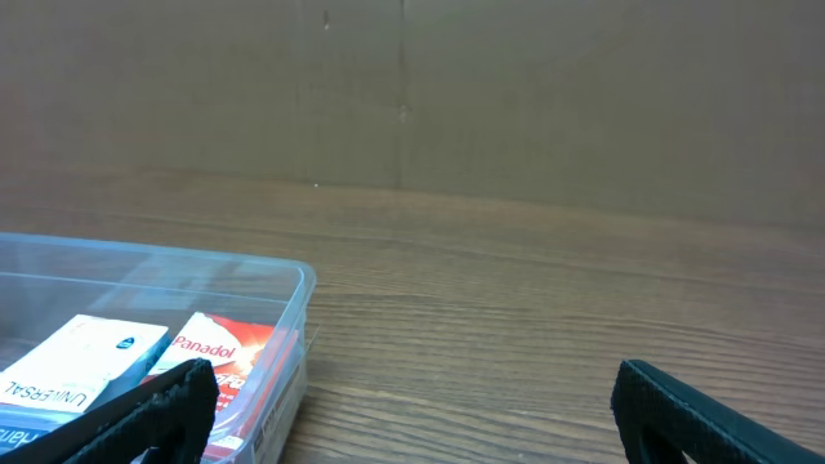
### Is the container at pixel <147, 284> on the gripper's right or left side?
left

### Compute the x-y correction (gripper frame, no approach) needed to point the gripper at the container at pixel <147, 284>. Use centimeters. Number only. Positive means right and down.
-19.0, 8.9

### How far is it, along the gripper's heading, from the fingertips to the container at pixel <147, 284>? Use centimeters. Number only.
18.3

